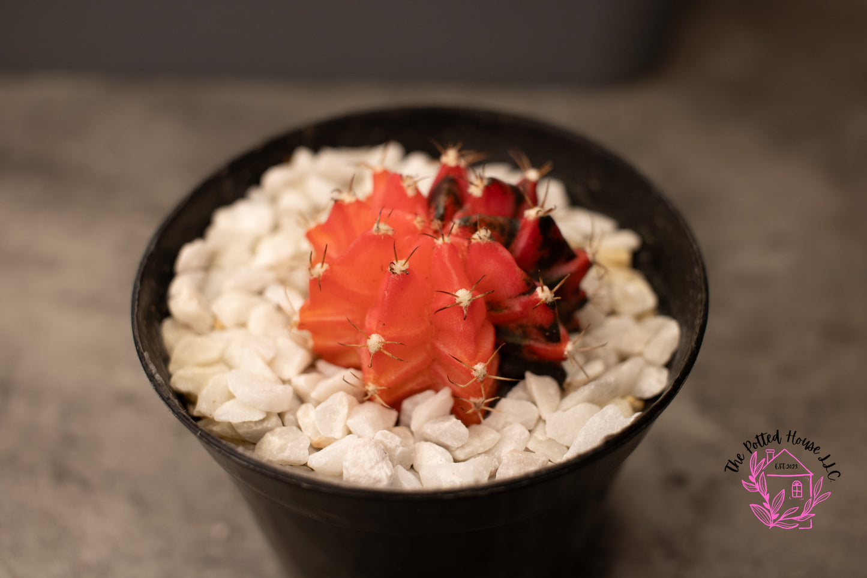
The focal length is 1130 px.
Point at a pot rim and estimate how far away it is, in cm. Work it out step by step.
Pixel: (456, 491)
Opposite edges: (135, 348), (707, 305)
Apparent size = √((707 - 135)² + (348 - 305)²) = 574 px
Physical size ≈ 7.5 cm
Distance = focal length · physical size / apparent size = 1130 · 7.5 / 574 = 14.8 cm
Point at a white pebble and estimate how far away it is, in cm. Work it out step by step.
Pixel: (607, 385)
Opposite edges: (560, 409), (644, 365)
Apparent size = √((644 - 560)² + (409 - 365)²) = 95 px
Physical size ≈ 1.4 cm
Distance = focal length · physical size / apparent size = 1130 · 1.4 / 95 = 16.7 cm
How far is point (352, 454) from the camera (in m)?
0.15
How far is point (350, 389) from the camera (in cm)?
16.4
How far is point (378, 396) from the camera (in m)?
0.16
